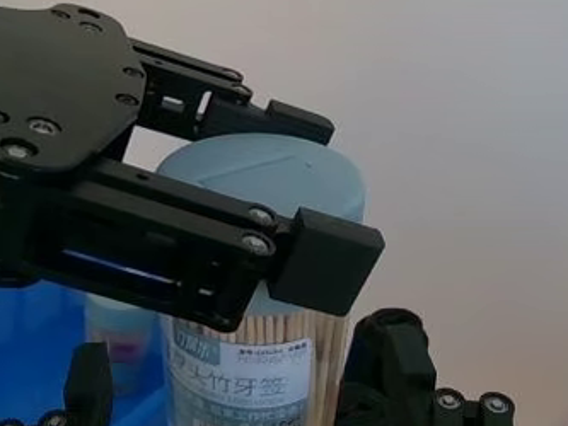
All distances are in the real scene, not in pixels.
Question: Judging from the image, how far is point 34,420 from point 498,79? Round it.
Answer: 39 cm.

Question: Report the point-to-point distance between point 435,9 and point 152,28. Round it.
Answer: 27 cm.

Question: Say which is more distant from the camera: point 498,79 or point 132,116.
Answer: Point 498,79.

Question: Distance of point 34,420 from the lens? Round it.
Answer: 46 cm.

